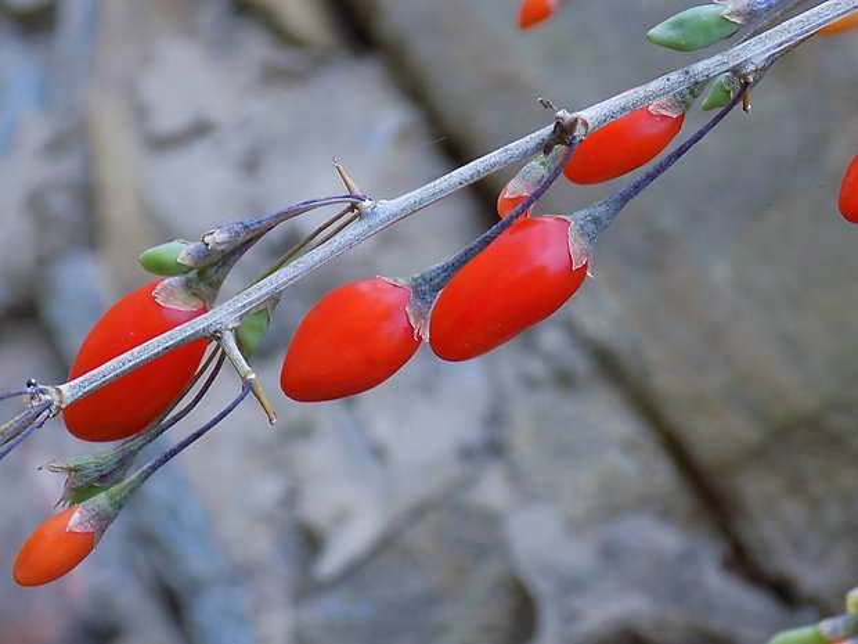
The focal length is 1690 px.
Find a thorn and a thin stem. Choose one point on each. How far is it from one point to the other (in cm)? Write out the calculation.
Thorn: pixel (245, 371), depth ≈ 15.7 cm
Thin stem: pixel (634, 189), depth ≈ 16.1 cm
Difference in the image plane ≈ 4.1 cm
Depth difference = 16.1 − 15.7 = 0.4 cm
Total distance = √(difference in the image plane² + depth difference²) = √(4.1² + 0.4²) = 4.1 cm
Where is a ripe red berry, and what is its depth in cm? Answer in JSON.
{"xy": [141, 381], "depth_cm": 15.8}
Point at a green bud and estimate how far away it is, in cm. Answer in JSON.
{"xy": [165, 259], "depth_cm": 16.5}
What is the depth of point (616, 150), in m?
0.165
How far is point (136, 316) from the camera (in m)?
0.163
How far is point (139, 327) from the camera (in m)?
0.163
